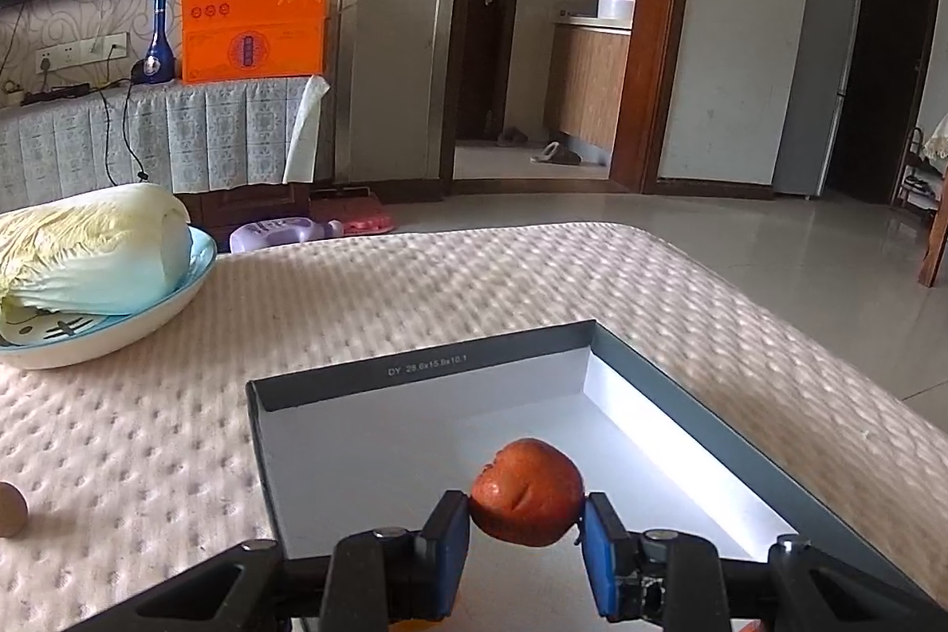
Input: Which direction on screen, down or up, brings the cabbage @ (74, 251) to the open grey box @ (417, 378)? Answer in JSON.
Output: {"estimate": "down"}
Input: In terms of width, is the red-orange fruit @ (529, 490) larger than 0.05m? Answer in JSON.
Output: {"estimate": false}
Input: Horizontally in the photo, is the path from the red-orange fruit @ (529, 490) to the cabbage @ (74, 251) to the right or to the left? Answer in JSON.
Output: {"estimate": "left"}
Input: Toward the cabbage @ (74, 251): must the open grey box @ (417, 378) shift left or right in the frame? Answer in JSON.
Output: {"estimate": "left"}
Input: Which way must the blue plate @ (90, 339) move to be centred horizontally in the photo, right or left? Answer in JSON.
Output: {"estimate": "right"}
